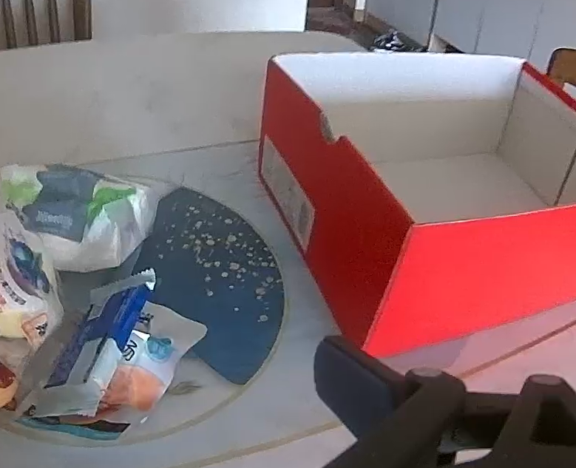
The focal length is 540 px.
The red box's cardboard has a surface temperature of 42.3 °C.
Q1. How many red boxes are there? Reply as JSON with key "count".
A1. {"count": 1}

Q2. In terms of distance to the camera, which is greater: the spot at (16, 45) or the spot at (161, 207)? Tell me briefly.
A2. Farther: the spot at (16, 45)

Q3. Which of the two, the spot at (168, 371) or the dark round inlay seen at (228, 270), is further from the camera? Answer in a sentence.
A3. The dark round inlay seen at (228, 270), it's more distant.

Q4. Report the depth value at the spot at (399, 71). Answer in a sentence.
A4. I'd estimate 45.6 centimeters.

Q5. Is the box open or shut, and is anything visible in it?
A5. Open, with nothing visible inside

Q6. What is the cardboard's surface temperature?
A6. The red box's cardboard has a surface temperature of 42.3 °C.

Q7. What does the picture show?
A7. A red box with a white interior sits on a pale surface beside several plastic packets and a dark blue speckled patch, with a black gripper at the lower edge.

